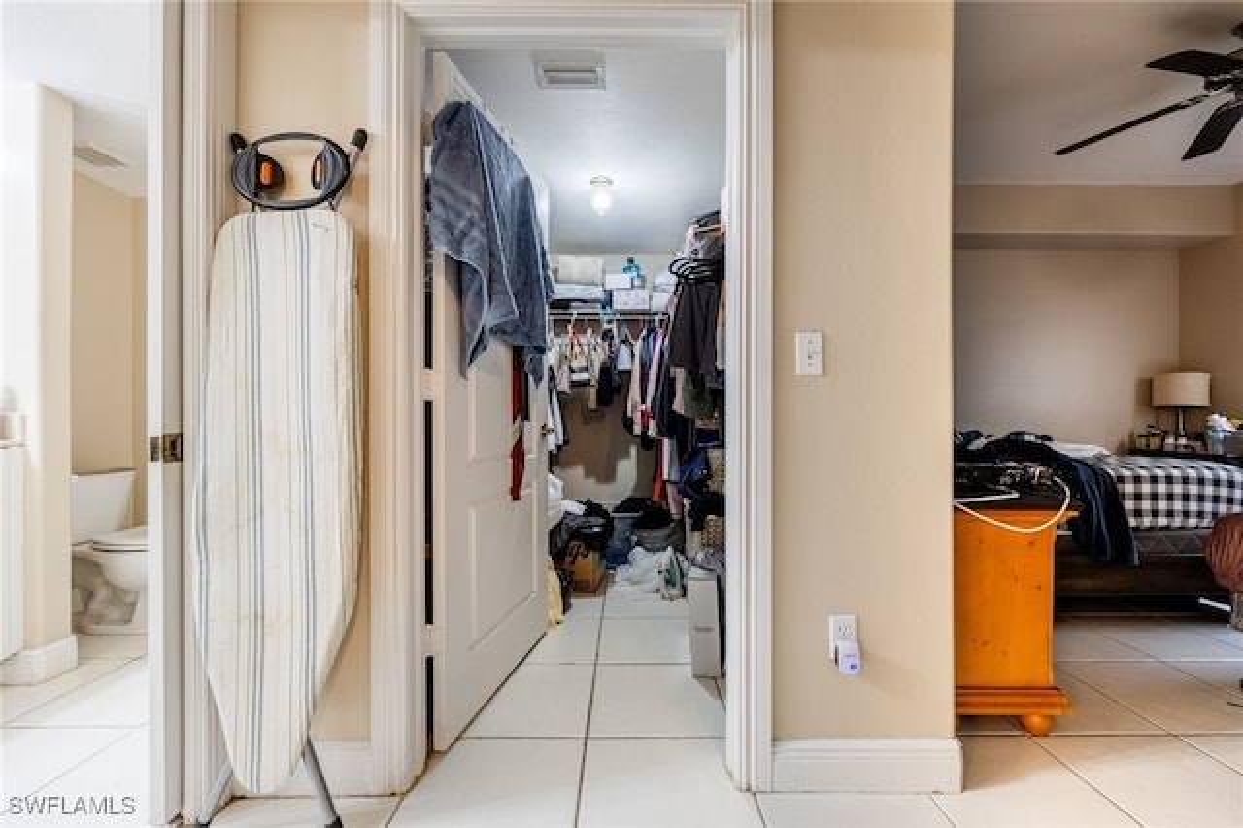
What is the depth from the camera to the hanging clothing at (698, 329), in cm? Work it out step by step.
Opposite edges: (697, 282), (692, 373)
Real size across the view ≈ 37.0 cm
Apparent size = √((697 - 692)² + (373 - 282)²) = 91 px
Focal length ≈ 550 px
Depth = focal length · real size / apparent size = 550 · 37.0 / 91 = 223.6 cm
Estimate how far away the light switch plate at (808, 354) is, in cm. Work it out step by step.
Opposite edges: (808, 331), (808, 377)
Real size across the view ≈ 12.1 cm
Apparent size = 377 - 331 = 46 px
Depth = focal length · real size / apparent size = 550 · 12.1 / 46 = 144.7 cm
